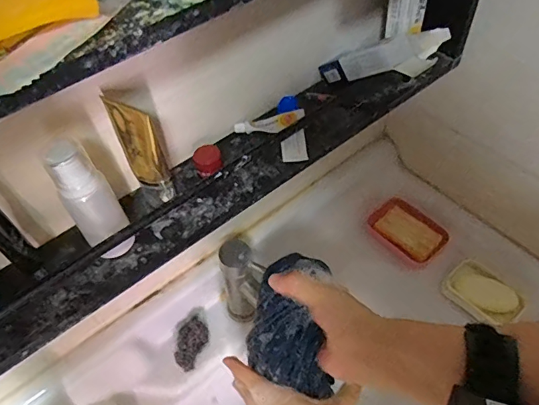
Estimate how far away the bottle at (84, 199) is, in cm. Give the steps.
Endpoints: (53, 143), (124, 254)
Real span ≈ 12.3 cm
Span in pixels = √((124 − 53)² + (254 − 143)²) = 132 px
Focal length ≈ 450 px
Distance = focal length × real span ÷ span in pixels = 450 × 12.3 ÷ 132 = 41.9 cm
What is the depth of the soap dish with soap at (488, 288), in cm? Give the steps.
Endpoints: (450, 272), (516, 320)
Real span ≈ 13.2 cm
Span in pixels = √((516 − 450)² + (320 − 272)²) = 82 px
Distance = focal length × real span ÷ span in pixels = 450 × 13.2 ÷ 82 = 72.4 cm
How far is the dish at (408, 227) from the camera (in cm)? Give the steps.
Endpoints: (377, 208), (438, 253)
Real span ≈ 13.5 cm
Span in pixels = √((438 − 377)² + (253 − 208)²) = 76 px
Distance = focal length × real span ÷ span in pixels = 450 × 13.5 ÷ 76 = 79.9 cm
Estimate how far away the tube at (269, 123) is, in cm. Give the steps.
Endpoints: (234, 131), (305, 114)
Real span ≈ 8.9 cm
Span in pixels = √((305 − 234)² + (131 − 114)²) = 73 px
Distance = focal length × real span ÷ span in pixels = 450 × 8.9 ÷ 73 = 54.9 cm
